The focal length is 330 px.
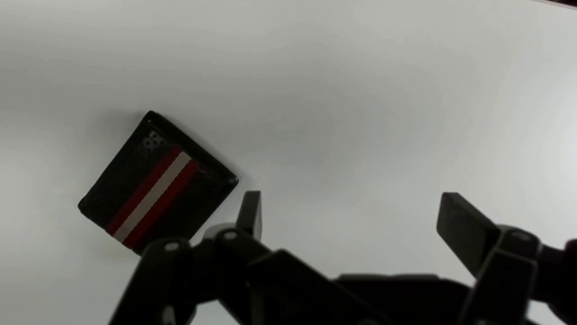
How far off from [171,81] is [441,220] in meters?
0.22

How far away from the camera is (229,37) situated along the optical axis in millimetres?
259

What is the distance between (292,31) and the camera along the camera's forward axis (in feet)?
0.85

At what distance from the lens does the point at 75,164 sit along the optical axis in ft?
0.92

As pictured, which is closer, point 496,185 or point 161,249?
point 161,249

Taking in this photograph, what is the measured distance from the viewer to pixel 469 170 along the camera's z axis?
0.29 metres

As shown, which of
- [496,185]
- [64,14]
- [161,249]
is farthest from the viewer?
[496,185]

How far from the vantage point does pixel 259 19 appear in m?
0.26

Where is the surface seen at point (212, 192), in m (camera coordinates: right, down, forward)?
(-0.063, 0.023, 0.267)

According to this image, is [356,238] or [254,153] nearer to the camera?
[254,153]

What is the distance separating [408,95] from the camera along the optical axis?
10.82 inches

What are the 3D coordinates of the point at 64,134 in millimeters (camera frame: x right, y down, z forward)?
(-187, -24, 274)

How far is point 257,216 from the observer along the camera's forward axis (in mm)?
133

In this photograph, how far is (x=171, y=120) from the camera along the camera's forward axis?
0.28m

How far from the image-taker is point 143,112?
272 mm

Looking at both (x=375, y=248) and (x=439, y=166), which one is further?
(x=375, y=248)

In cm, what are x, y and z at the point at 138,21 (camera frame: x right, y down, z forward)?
(-11.7, -10.9, 25.4)

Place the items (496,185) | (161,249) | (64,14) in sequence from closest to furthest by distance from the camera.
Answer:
1. (161,249)
2. (64,14)
3. (496,185)

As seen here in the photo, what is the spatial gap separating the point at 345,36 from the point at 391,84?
0.06m

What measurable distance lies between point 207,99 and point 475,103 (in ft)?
0.73

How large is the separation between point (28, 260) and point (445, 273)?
0.39 m

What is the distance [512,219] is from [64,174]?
0.40 metres

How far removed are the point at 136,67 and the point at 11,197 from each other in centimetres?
16.1
